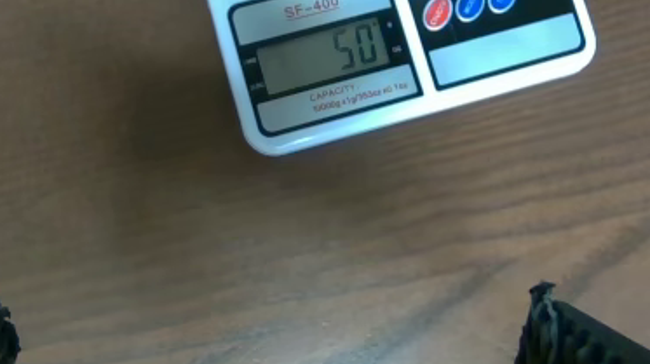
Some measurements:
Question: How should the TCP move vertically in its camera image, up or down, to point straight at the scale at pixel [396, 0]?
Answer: Head up to aim at the scale at pixel [396, 0].

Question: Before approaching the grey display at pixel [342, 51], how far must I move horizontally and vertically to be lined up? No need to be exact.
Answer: The offset is 0.03m to the right and 0.00m up.

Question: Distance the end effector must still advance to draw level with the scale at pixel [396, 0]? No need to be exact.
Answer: The scale at pixel [396, 0] is 0.16m ahead.

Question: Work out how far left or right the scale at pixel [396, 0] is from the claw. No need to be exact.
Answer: From here, 0.05m to the right.

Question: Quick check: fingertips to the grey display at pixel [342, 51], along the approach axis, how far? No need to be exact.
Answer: Something like 0.15m.

